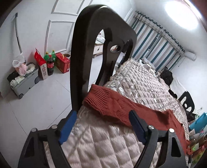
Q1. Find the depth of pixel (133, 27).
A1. 2.854 metres from the camera.

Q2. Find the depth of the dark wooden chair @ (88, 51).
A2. 0.120 metres from the camera.

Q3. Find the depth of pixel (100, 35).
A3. 1.804 metres from the camera.

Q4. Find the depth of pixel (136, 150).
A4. 0.109 metres from the camera.

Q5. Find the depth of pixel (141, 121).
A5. 0.079 metres from the camera.

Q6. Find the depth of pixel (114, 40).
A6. 0.210 metres from the camera.

